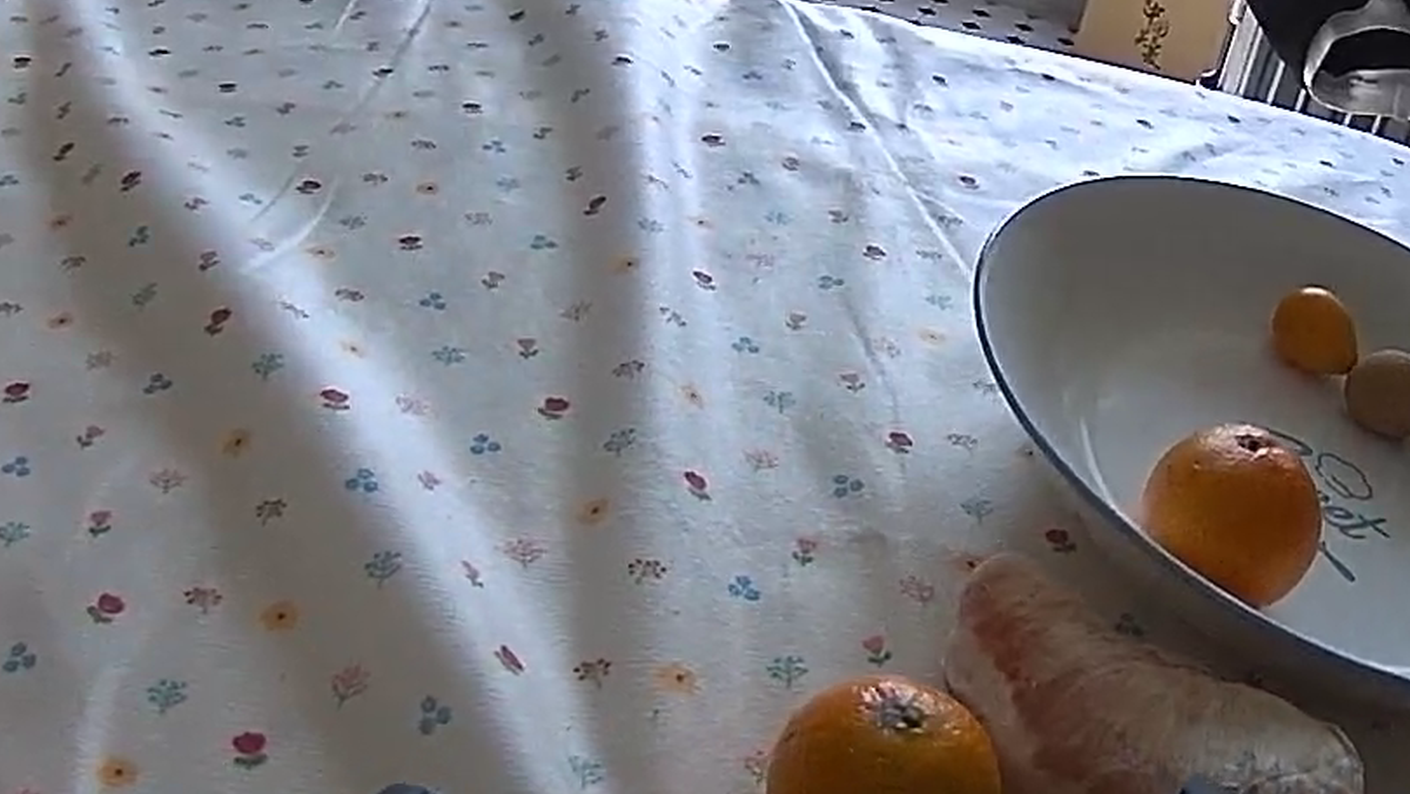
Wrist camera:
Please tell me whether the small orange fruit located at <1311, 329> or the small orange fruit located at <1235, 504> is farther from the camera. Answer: The small orange fruit located at <1311, 329>.
